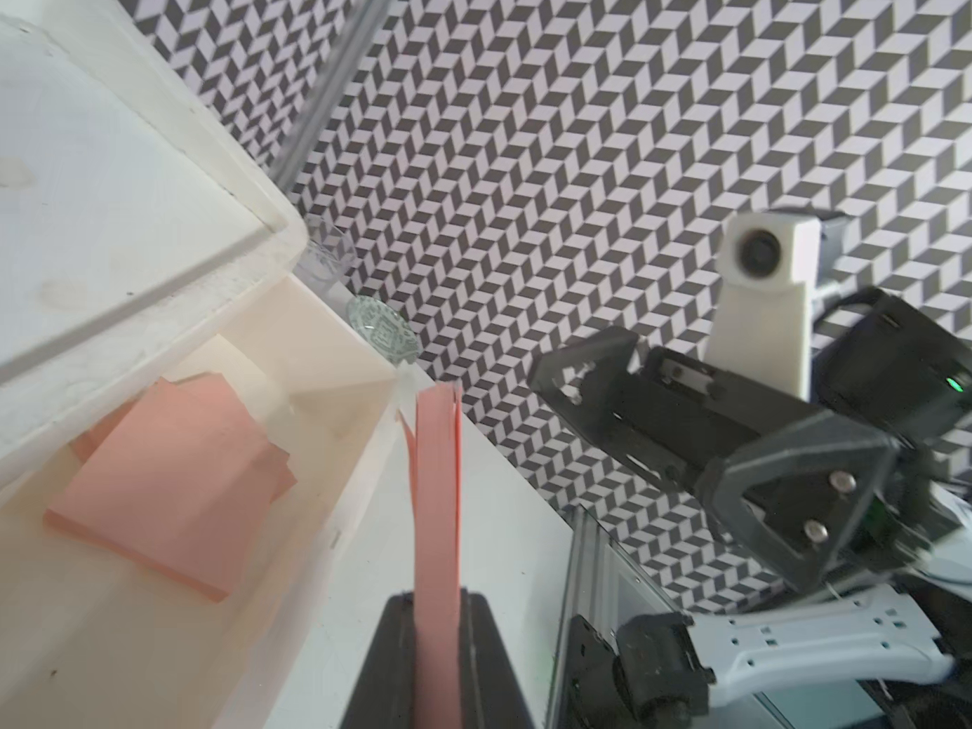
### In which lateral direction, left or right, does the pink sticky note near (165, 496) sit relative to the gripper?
left

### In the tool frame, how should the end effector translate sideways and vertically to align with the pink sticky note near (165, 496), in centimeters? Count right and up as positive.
[-11.5, -6.6]

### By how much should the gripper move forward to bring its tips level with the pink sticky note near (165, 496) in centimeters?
9.7

